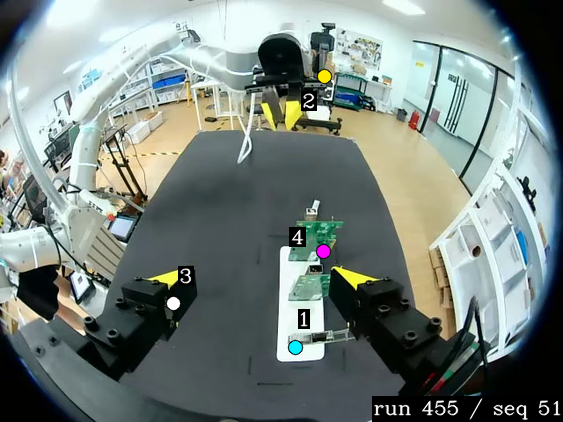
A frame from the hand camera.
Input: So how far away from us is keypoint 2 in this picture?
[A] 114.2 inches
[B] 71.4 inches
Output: [B]
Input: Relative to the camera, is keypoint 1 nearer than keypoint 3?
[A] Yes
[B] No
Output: [B]
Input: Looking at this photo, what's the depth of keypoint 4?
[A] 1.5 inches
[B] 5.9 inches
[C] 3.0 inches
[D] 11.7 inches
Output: [D]
